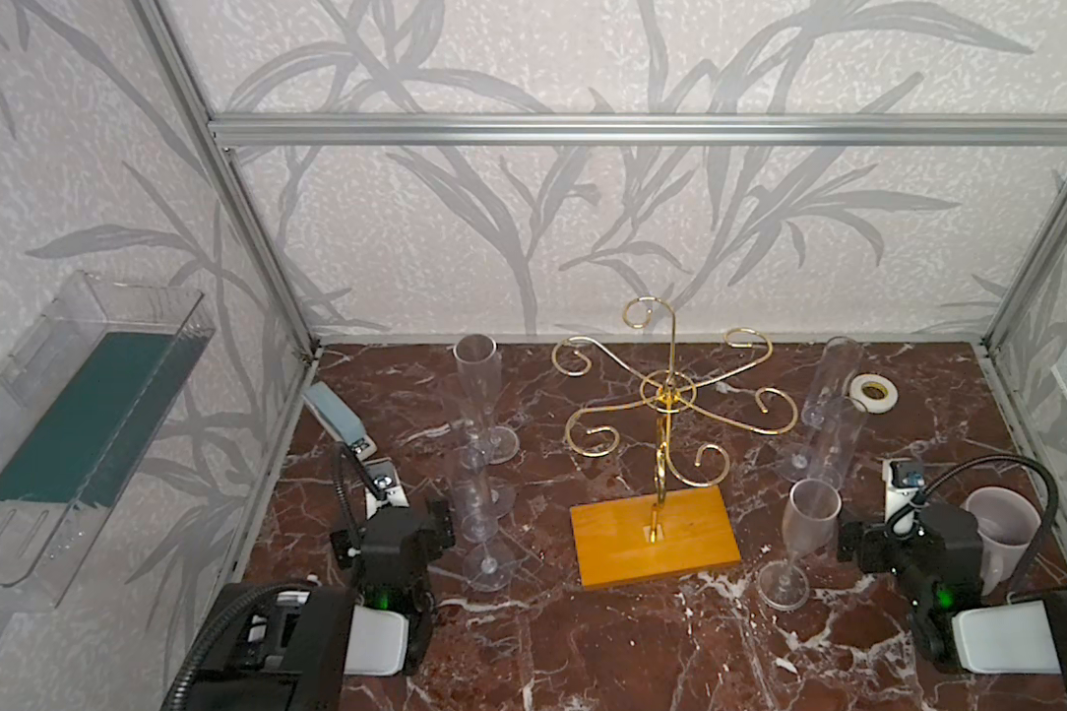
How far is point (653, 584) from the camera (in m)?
0.954
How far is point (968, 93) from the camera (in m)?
0.956
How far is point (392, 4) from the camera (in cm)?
86.3
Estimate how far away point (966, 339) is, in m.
1.280
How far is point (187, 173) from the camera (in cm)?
95.1
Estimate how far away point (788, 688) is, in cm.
87.0
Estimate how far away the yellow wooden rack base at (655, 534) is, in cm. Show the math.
Endpoints: (575, 548), (735, 521)
True size ≈ 22.5 cm
Apparent size = √((735 - 575)² + (548 - 521)²) = 162 px
Focal length ≈ 720 px
Distance = focal length · true size / apparent size = 720 · 22.5 / 162 = 100.0 cm
